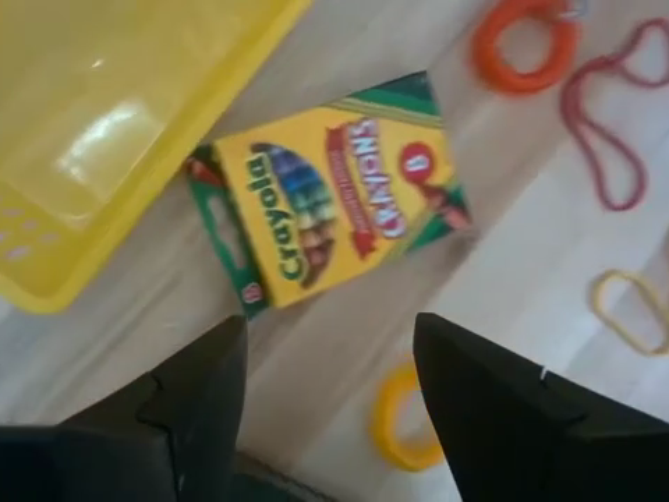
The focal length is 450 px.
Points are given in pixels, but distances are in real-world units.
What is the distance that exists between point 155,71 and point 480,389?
15.6cm

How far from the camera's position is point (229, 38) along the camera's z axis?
0.174 meters

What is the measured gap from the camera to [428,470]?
22.2 cm

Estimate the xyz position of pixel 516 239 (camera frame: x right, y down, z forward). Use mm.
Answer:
(89, -6, 231)

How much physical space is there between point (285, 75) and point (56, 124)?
3.51 inches

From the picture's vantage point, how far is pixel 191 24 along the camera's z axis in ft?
0.551

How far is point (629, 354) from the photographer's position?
0.864 ft

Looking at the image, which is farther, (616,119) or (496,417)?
(616,119)

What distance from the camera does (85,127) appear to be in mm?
158

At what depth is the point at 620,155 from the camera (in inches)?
9.88

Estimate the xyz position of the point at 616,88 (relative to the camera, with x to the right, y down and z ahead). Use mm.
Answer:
(146, -85, 247)

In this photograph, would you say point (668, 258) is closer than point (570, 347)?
No

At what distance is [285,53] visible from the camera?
0.184 metres

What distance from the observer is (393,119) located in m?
0.190

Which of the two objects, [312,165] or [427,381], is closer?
[427,381]

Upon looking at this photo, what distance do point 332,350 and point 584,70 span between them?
0.622 ft

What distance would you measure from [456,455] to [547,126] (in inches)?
7.66

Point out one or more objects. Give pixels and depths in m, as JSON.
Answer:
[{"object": "orange coil", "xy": [527, 41], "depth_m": 0.225}, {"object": "yellow-green crayon box", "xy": [326, 195], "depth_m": 0.180}, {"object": "yellow basket", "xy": [56, 113], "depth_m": 0.154}]
